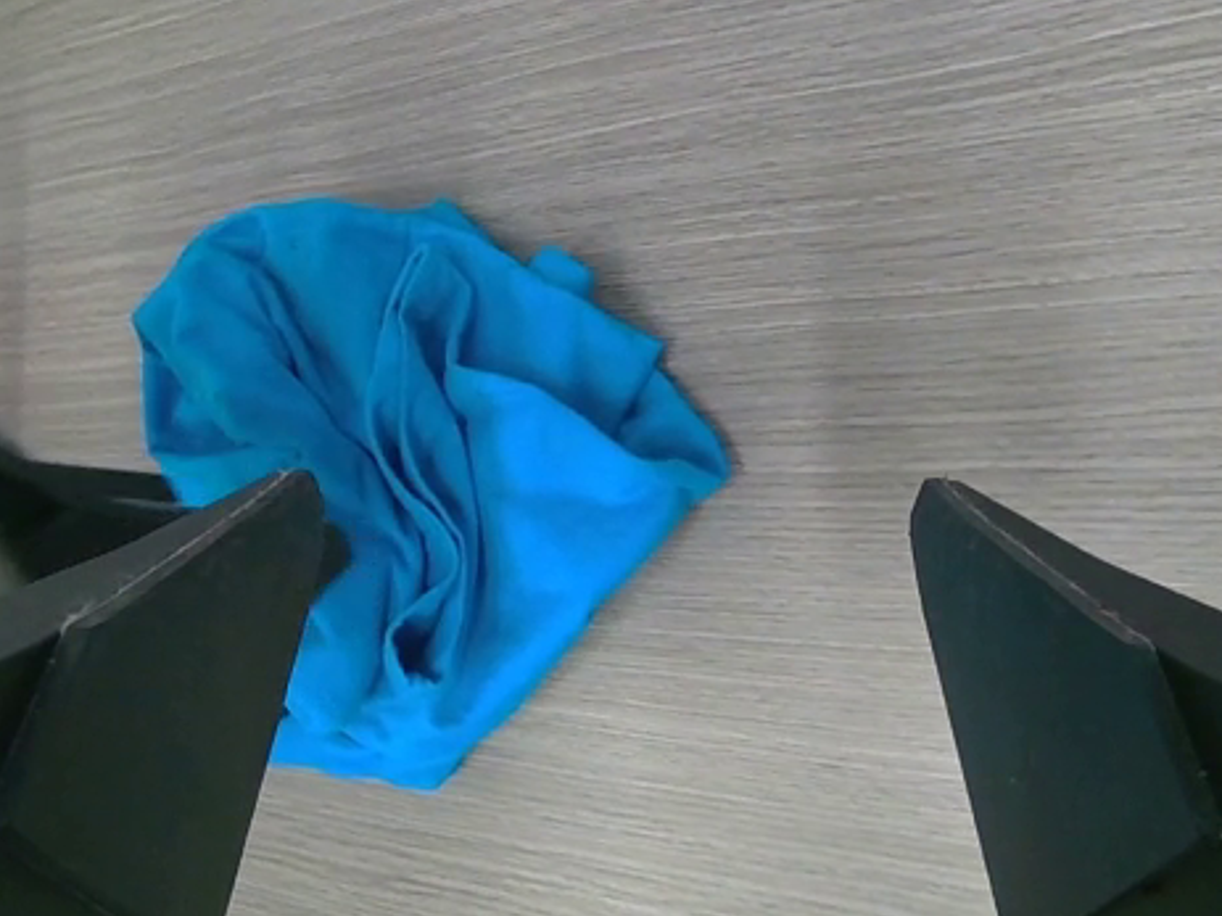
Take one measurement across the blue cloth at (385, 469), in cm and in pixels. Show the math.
Physical span ~ 18.9 cm
Edges: (176, 261), (563, 647)
Span in the image = sqrt((563 - 176)**2 + (647 - 261)**2) = 547 px
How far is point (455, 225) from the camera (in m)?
0.362
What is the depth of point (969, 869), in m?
0.292
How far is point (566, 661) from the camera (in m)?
0.357
